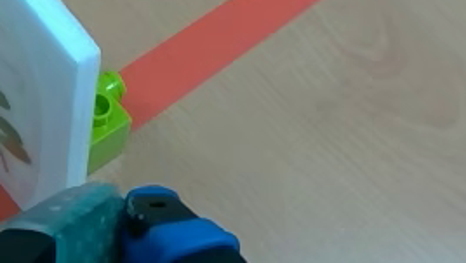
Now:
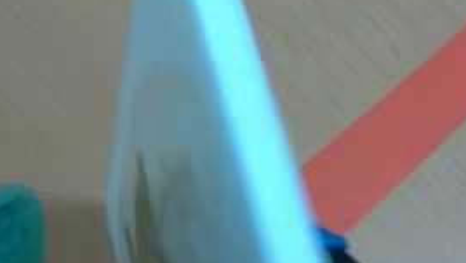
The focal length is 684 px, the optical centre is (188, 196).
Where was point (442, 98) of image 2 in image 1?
[250, 19]
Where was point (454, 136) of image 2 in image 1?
[256, 48]
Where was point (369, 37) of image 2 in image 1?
out of view
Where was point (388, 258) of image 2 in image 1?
[189, 133]
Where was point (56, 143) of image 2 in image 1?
out of view
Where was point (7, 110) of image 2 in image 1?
out of view
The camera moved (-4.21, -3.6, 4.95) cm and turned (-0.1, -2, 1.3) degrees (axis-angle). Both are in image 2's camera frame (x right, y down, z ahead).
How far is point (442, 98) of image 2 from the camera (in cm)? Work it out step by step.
In image 1: (250, 19)
Lens distortion: small
Corrected for the turn = (250, 19) rotated by (0.1, 2, -1.3) degrees = (270, 15)
Parallax in x = 270 - 442 = -172 px
Pixels from centre = 270 - 188 = 82 px
Depth = (focal length × move right - pixels from centre × move ahead) / parallax = (684 × (-4.21) - 82 × 4.95) / (-172) = (-2879.64 - 405.9) / (-172) = -3285.54 / (-172) = 19.1 cm
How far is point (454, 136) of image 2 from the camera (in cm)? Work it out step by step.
In image 1: (256, 48)
Lens distortion: small
Corrected for the turn = (256, 48) rotated by (0.1, 2, -1.3) degrees = (277, 44)
Parallax in x = 277 - 454 = -177 px
Pixels from centre = 277 - 188 = 89 px
Depth = (focal length × move right - pixels from centre × move ahead) / parallax = (684 × (-4.21) - 89 × 4.95) / (-177) = (-2879.64 - 440.55) / (-177) = -3320.19 / (-177) = 18.8 cm
